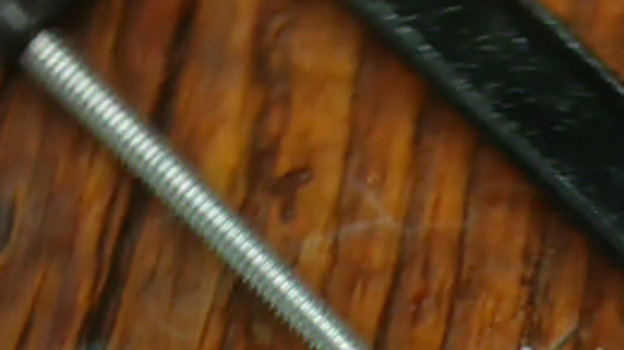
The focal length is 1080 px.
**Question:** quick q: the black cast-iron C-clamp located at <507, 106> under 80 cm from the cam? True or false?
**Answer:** true

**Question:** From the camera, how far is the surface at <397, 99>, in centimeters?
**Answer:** 36.2 cm or so.

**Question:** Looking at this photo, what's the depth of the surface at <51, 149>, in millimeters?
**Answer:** 382 mm.

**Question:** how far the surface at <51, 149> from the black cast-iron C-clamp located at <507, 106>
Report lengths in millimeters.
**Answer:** The distance is about 153 mm.

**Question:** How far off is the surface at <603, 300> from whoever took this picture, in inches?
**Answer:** Around 13.8 in.

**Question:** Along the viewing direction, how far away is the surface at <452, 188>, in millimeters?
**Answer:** Roughly 359 mm from the viewpoint.

